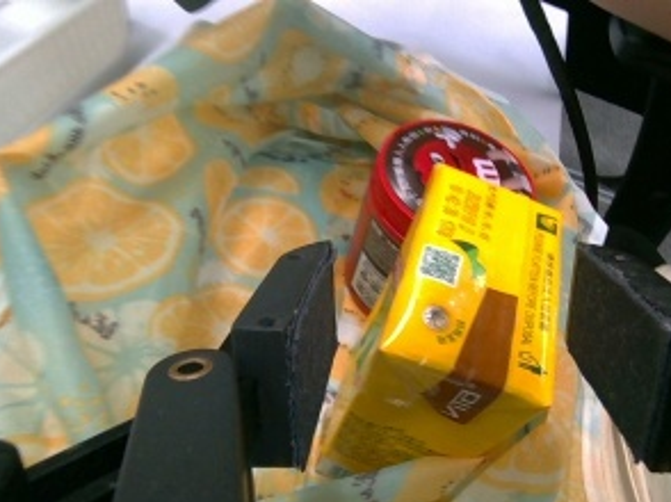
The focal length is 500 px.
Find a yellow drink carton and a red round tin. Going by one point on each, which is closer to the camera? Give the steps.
Yellow drink carton: pixel (446, 391), depth ≈ 10.9 cm
Red round tin: pixel (432, 142), depth ≈ 19.5 cm
Depths: 10.9 < 19.5
Closer to the camera: yellow drink carton
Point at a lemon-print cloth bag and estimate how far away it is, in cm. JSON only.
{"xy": [197, 172], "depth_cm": 20.7}
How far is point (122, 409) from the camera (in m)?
0.139
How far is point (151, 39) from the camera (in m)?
0.298
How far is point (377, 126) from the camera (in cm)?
24.5
